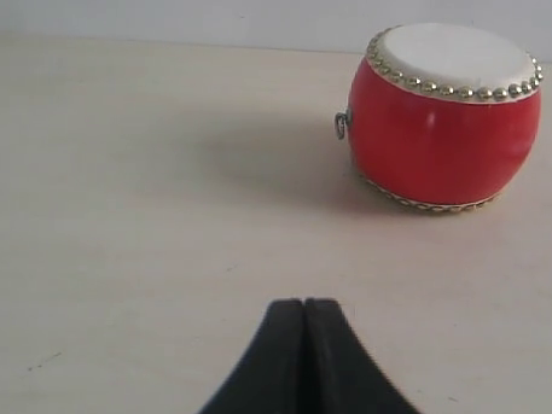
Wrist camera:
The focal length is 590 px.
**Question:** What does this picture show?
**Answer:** It shows a red drum with shiny studs around its rim sitting on a pale surface, with a dark pointed gripper in the foreground.

**Question:** For this image, determine the depth of the surface at 32,242. I need it in centimeters. Roughly is fine.
**Answer:** 39

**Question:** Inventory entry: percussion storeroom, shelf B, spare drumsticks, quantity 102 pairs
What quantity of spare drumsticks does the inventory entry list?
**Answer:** 102 pairs

**Question:** Is the drum at 445,121 more than 20 cm from where the picture was taken?
**Answer:** Yes.

**Question:** Distance of the surface at 295,412 from the lens (centimeters)? Roughly is fine.
**Answer:** 8

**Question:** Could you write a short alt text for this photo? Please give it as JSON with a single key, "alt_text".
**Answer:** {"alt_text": "A red drum with a pale top and gold-coloured studs on a light surface, with a dark gripper at the bottom edge."}

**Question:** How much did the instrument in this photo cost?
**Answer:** I can't tell its price from the photo.

**Question:** Which is closest to the camera between the surface at 406,349 and the surface at 168,249?
**Answer:** surface at 406,349

